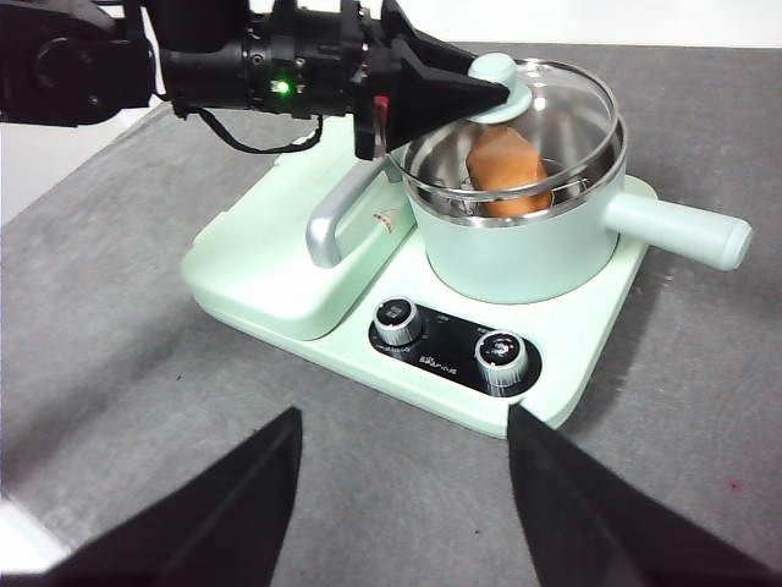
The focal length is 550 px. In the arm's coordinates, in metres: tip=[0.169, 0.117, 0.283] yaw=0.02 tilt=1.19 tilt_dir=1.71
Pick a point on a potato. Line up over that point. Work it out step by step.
Potato: pixel (506, 164)
Spot straight below the gripper: below the picture
Gap right in the picture ≈ 0.041 m
Gap up in the picture ≈ 0.267 m
Picture right, in the arm's axes = (cos(yaw), sin(yaw)) = (cos(0.02), sin(0.02)) = (1.000, 0.020)
Picture up, in the arm's axes = (-sin(yaw), cos(yaw)) = (-0.020, 1.000)
Move = gap right × picture right + gap up × picture up = 0.041 × (1.000, 0.020) + 0.267 × (-0.020, 1.000) = (0.036, 0.268) m
Goal = tip + move = (0.169, 0.117) + (0.036, 0.268) = (0.205, 0.385) m
Length of the move = √(0.036² + 0.268²) = 0.270 m
Lined up before the move (within 0.02 m)? 0.270 ≥ 0.02, so no
